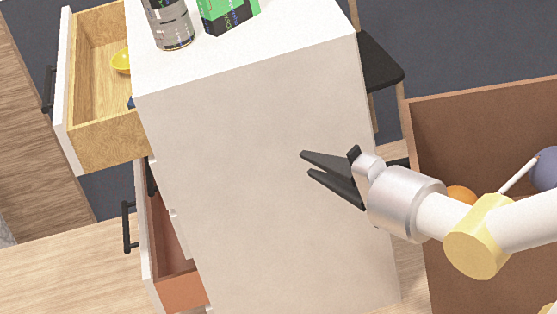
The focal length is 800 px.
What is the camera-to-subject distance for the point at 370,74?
2720 millimetres

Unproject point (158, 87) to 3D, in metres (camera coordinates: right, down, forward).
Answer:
(-0.142, -0.082, 0.946)

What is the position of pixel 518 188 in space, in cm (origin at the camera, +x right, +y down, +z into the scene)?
(39.8, 5.2, 132.7)

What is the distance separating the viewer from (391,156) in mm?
1509

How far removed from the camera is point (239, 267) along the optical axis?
1110 millimetres

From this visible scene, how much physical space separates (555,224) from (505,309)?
417mm

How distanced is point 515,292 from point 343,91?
1.184 ft

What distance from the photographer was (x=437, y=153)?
129.2cm

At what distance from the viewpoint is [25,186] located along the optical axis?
2.80 meters

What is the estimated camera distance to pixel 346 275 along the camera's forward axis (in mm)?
1157

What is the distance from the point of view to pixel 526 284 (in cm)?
105.9

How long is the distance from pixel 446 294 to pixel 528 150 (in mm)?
332

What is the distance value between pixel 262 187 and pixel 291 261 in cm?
13.9

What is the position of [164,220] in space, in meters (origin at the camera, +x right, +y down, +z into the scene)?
(-0.192, 0.106, 1.332)

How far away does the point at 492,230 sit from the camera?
0.76 m

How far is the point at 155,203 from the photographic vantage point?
52.34 inches
